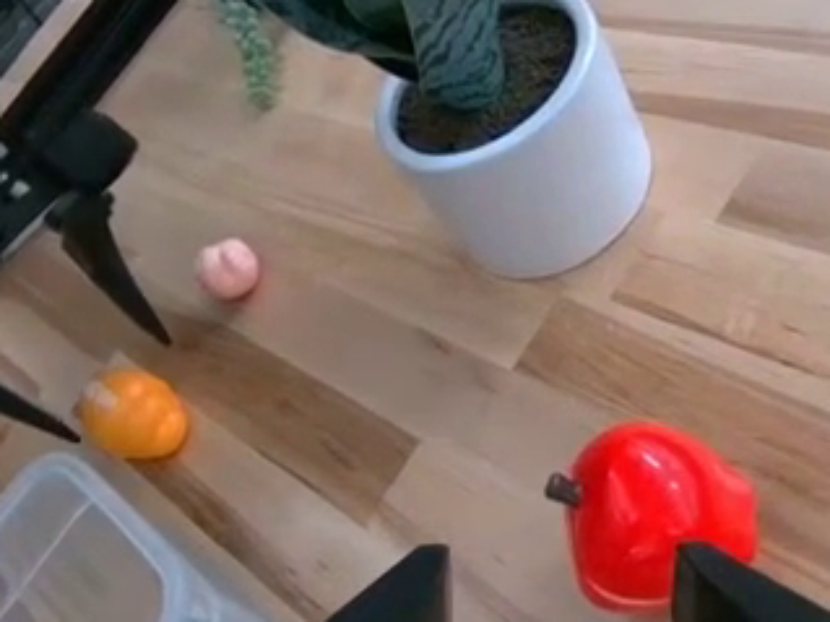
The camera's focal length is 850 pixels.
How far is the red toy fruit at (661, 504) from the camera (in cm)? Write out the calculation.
Actual size ≈ 5.4 cm
Edges: (574, 549), (731, 468)
Size in the image = √((731 − 574)² + (549 − 468)²) = 177 px
Distance from the camera = focal length × actual size / size in the image = 850 × 5.4 / 177 = 25.9 cm
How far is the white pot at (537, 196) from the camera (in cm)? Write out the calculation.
Actual size ≈ 8.8 cm
Edges: (436, 211), (617, 67)
Size in the image = √((617 − 436)² + (211 − 67)²) = 231 px
Distance from the camera = focal length × actual size / size in the image = 850 × 8.8 / 231 = 32.4 cm
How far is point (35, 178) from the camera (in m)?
0.401
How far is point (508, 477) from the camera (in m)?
0.332
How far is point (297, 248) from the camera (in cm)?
45.5
